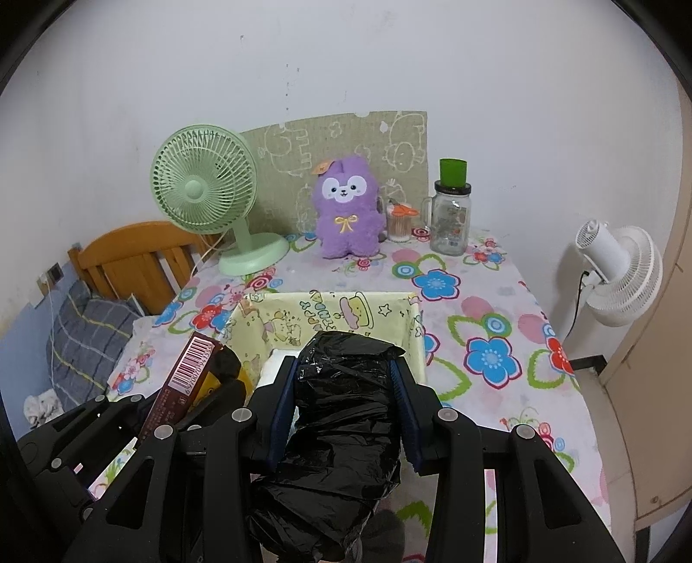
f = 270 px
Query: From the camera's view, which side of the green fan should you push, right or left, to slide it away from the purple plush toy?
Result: right
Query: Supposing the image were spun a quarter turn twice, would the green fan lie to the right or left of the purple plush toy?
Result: right
